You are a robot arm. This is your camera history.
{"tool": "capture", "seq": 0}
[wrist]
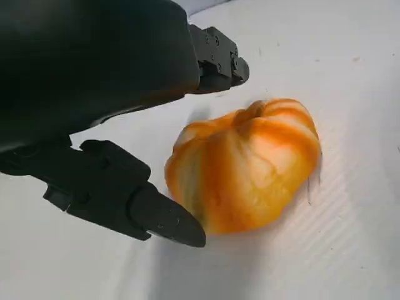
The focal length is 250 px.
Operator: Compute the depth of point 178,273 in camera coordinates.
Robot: ~17.0 centimeters
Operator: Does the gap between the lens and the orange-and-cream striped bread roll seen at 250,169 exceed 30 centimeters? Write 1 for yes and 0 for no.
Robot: 0
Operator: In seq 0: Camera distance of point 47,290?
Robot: ~21.3 centimeters
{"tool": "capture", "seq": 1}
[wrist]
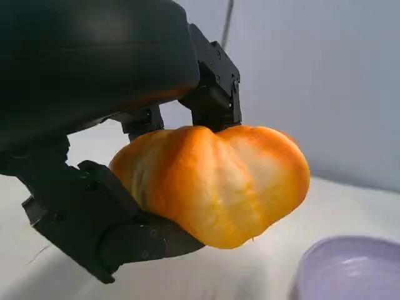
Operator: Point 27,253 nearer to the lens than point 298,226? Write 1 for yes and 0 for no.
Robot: 1
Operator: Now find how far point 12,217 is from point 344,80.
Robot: ~41.3 centimeters
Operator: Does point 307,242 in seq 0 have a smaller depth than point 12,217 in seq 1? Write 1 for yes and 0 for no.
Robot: 1
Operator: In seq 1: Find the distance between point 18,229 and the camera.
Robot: ~19.2 centimeters
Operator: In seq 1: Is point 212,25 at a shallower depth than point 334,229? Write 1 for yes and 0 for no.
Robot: 0
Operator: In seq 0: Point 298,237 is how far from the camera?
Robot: ~14.9 centimeters
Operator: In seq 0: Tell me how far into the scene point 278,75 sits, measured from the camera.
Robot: ~24.5 centimeters
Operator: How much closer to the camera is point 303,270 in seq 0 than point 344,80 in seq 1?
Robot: 20.4 centimeters
